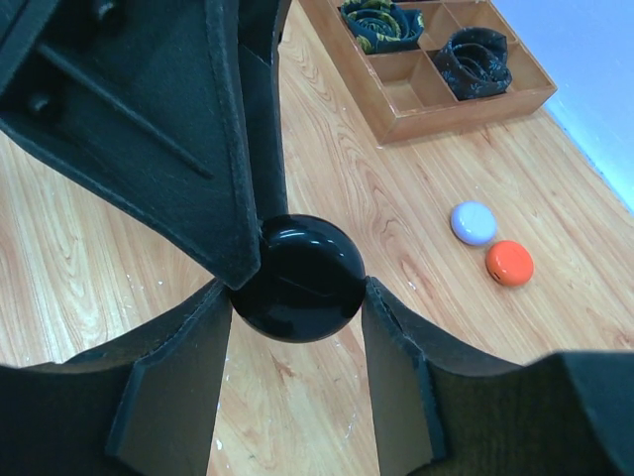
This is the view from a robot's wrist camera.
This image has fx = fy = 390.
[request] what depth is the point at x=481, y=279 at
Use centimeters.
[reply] 40.1cm
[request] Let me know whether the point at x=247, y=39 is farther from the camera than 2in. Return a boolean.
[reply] true
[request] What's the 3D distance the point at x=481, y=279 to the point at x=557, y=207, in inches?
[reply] 6.6in
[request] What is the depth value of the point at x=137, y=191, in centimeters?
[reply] 10.8cm
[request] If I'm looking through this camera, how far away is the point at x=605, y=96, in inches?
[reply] 20.2in
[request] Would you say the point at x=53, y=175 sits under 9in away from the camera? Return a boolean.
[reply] false
